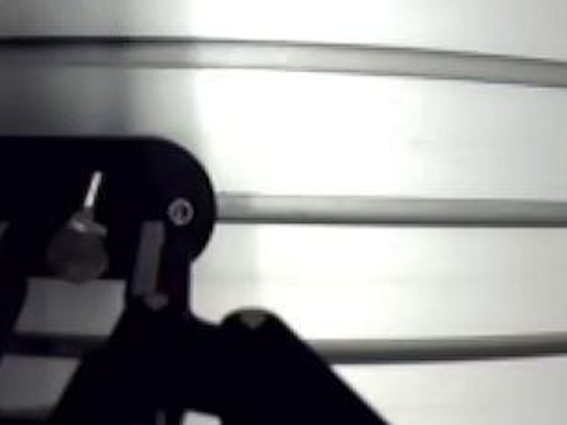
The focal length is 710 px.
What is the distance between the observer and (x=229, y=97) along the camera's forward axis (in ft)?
0.734

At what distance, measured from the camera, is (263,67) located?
0.229 meters

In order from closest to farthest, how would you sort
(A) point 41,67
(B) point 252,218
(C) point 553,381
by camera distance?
(A) point 41,67, (B) point 252,218, (C) point 553,381

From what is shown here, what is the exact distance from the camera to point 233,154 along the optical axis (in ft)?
0.745

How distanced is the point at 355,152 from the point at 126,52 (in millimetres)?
82

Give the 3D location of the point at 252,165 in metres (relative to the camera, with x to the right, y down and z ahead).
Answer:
(-0.010, -0.015, 0.228)

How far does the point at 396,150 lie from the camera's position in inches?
9.17

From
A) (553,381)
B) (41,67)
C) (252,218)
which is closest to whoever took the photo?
(41,67)

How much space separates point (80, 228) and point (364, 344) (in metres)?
0.118

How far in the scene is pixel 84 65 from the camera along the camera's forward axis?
8.55 inches

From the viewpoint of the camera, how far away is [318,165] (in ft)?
0.757

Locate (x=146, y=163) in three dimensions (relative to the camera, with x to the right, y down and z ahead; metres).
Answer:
(-0.042, -0.015, 0.217)

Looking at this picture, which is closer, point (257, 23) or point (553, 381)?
point (257, 23)

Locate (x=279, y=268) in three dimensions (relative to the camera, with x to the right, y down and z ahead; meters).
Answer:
(-0.001, 0.019, 0.236)

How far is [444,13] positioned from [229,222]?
100mm

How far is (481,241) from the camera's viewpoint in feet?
0.798

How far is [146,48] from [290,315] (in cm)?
10.1

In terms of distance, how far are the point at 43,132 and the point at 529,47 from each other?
6.57 inches

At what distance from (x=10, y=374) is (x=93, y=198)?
0.262ft

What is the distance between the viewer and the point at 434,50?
22.9cm

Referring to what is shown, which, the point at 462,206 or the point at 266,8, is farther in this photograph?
the point at 462,206

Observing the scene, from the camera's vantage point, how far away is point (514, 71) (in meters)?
0.240
